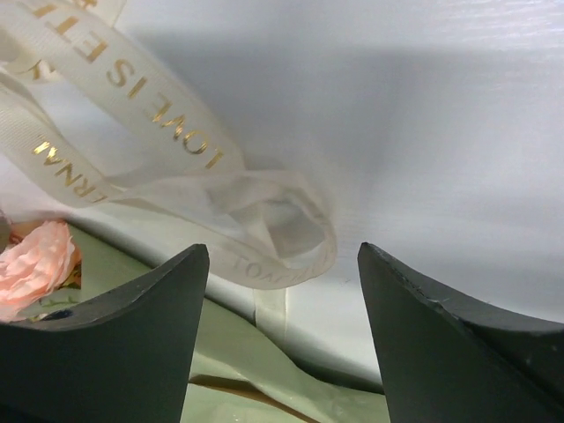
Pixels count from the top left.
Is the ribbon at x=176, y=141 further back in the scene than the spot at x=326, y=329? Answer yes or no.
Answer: no
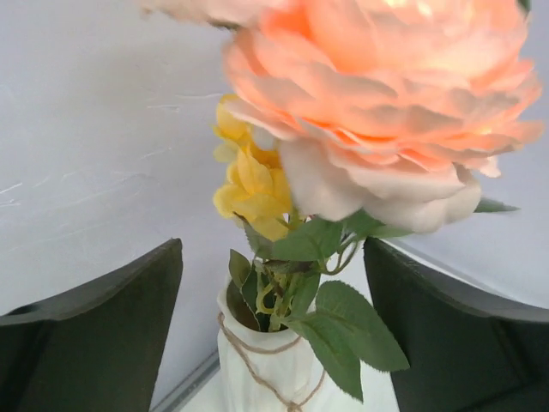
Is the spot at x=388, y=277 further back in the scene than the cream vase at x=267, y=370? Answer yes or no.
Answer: no
